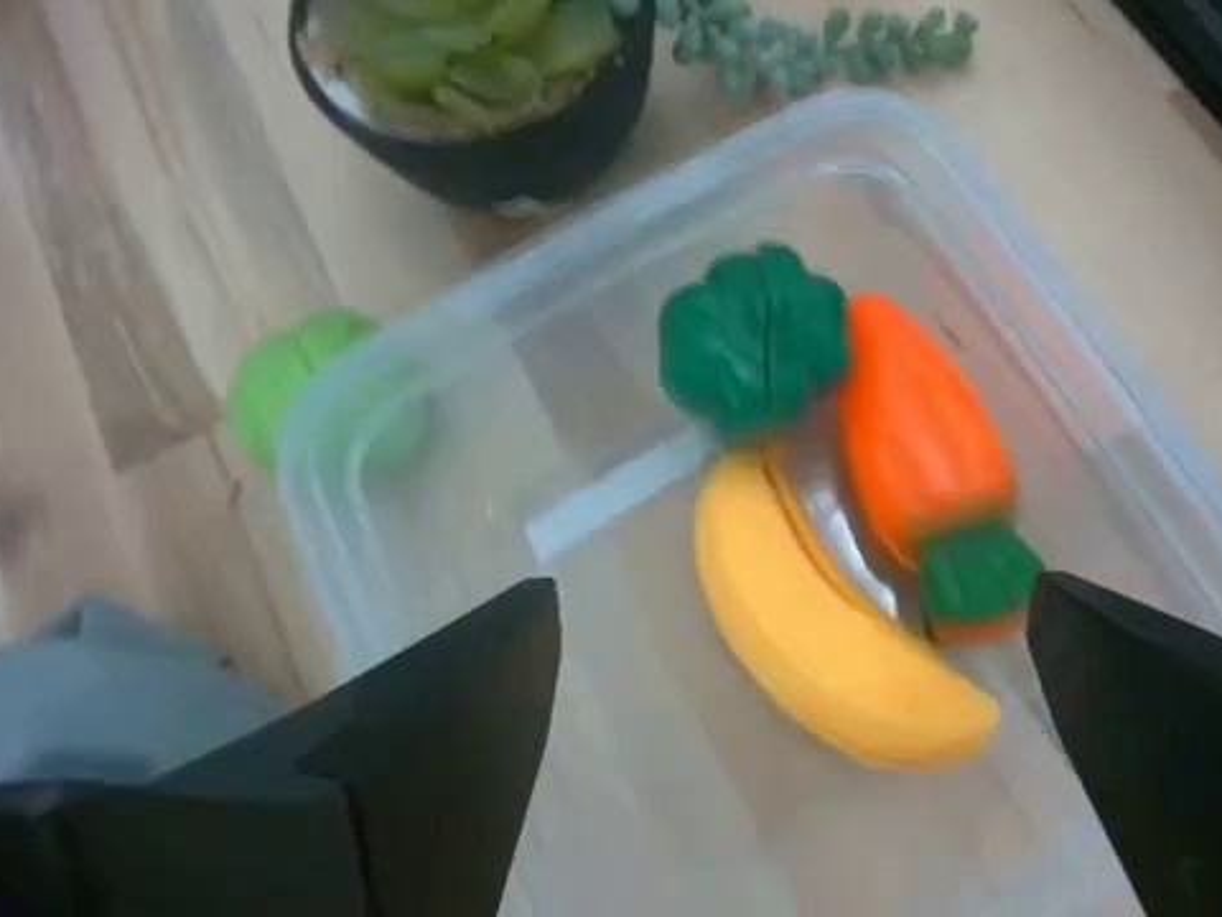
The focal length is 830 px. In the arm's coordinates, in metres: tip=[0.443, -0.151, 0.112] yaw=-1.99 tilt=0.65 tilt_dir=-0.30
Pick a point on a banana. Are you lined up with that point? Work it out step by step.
Banana: pixel (823, 640)
Where the gripper would land if lowered straight down: (799, 648)
Error right in the image ~ 0.005 m
Error up in the image ~ 0.002 m
Image right, in the arm's axes = (cos(yaw), sin(yaw)) = (cos(-1.99), sin(-1.99)) = (-0.407, -0.913)
Image up, in the arm's axes = (-sin(yaw), cos(yaw)) = (0.913, -0.407)
Move = error right * image right + error up * image up = 0.005 * (-0.407, -0.913) + 0.002 * (0.913, -0.407) = (0.000, -0.005) m
New position = tip + move = (0.443, -0.151) + (0.000, -0.005) = (0.443, -0.156) m
Length of the move = sqrt(0.000**2 + (-0.005)**2) = 0.005 m
Lined up (within 0.02 m)? 0.005 < 0.02, so yes
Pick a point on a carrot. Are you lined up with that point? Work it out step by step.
Carrot: pixel (920, 444)
Where the gripper would land if lowered straight down: (799, 648)
Error right in the image ~ 0.030 m
Error up in the image ~ 0.047 m
Image right, in the arm's axes = (cos(yaw), sin(yaw)) = (cos(-1.99), sin(-1.99)) = (-0.407, -0.913)
Image up, in the arm's axes = (-sin(yaw), cos(yaw)) = (0.913, -0.407)
Move = error right * image right + error up * image up = 0.030 * (-0.407, -0.913) + 0.047 * (0.913, -0.407) = (0.031, -0.047) m
New position = tip + move = (0.443, -0.151) + (0.031, -0.047) = (0.474, -0.198) m
Length of the move = sqrt(0.031**2 + (-0.047)**2) = 0.056 m
Lined up (within 0.02 m)? 0.056 >= 0.02, so no
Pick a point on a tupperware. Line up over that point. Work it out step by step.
Tupperware: pixel (1123, 546)
Where the gripper would land if lowered straight down: (799, 648)
Error right in the image ~ 0.089 m
Error up in the image ~ 0.029 m
Image right, in the arm's axes = (cos(yaw), sin(yaw)) = (cos(-1.99), sin(-1.99)) = (-0.407, -0.913)
Image up, in the arm's axes = (-sin(yaw), cos(yaw)) = (0.913, -0.407)
Move = error right * image right + error up * image up = 0.089 * (-0.407, -0.913) + 0.029 * (0.913, -0.407) = (-0.010, -0.093) m
New position = tip + move = (0.443, -0.151) + (-0.010, -0.093) = (0.433, -0.244) m
Length of the move = sqrt((-0.010)**2 + (-0.093)**2) = 0.094 m
Already lined up (within 0.02 m)? 0.094 >= 0.02, so no
